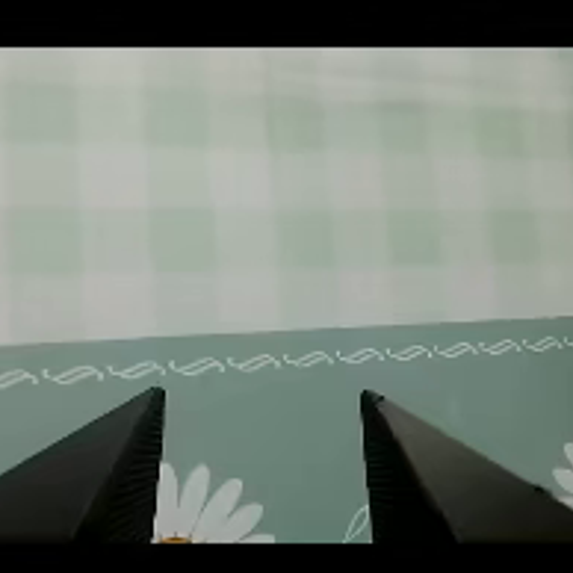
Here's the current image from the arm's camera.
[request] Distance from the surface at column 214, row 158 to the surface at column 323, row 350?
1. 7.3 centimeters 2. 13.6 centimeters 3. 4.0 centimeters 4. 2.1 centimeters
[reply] 2
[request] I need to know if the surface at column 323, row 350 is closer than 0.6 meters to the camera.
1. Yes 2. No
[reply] 1
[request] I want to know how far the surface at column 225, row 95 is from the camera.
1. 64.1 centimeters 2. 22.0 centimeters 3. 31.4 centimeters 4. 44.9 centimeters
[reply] 4
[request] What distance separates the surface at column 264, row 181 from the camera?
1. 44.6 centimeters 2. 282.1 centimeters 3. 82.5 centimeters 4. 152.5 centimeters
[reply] 1
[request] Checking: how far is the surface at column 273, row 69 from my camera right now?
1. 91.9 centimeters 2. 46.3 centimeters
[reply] 2
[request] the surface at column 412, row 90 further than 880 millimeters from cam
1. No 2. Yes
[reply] 1
